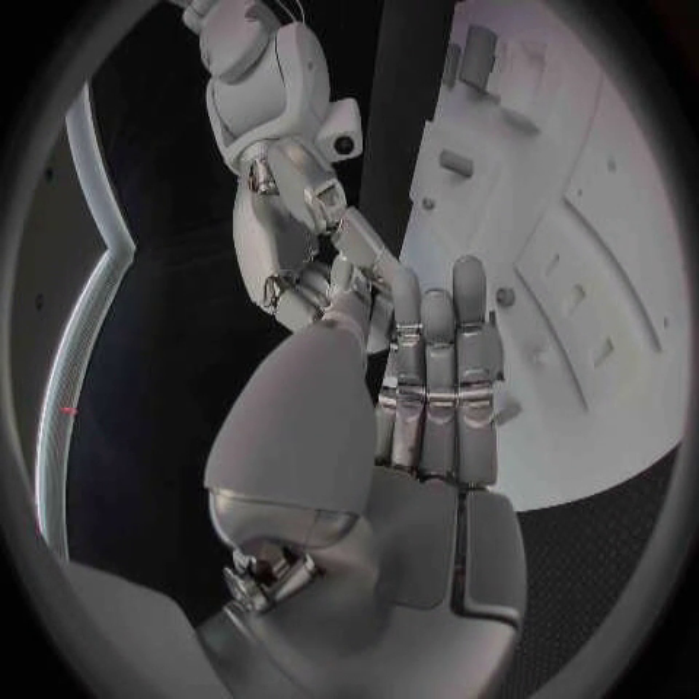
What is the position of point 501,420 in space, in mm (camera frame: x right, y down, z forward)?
(138, 52, 152)

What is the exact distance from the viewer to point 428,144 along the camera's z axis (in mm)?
208

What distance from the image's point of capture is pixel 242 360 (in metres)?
0.736

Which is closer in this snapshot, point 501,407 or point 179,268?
point 501,407

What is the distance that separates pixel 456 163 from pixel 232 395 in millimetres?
810

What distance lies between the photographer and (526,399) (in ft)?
0.469

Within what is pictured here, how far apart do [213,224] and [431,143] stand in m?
1.541

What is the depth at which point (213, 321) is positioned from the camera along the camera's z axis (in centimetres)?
79.7

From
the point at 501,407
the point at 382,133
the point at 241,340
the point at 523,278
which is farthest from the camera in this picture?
the point at 241,340

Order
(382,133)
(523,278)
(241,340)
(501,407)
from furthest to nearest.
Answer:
(241,340) → (382,133) → (501,407) → (523,278)

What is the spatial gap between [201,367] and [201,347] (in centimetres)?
8.7

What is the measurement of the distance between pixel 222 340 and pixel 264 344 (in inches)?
8.04

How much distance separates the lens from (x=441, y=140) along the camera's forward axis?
18.4 cm

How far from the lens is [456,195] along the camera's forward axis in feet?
0.609

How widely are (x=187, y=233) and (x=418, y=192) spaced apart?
5.367ft

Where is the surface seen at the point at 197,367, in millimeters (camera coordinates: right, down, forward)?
(-652, 57, 687)

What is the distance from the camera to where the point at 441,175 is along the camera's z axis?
0.653 ft

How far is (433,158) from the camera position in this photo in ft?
0.674

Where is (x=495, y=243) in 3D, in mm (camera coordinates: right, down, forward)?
(139, -83, 156)

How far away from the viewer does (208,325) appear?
0.785m

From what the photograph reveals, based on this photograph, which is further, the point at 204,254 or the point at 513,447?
the point at 204,254

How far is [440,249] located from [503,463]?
0.765ft

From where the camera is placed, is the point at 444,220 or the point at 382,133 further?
the point at 382,133
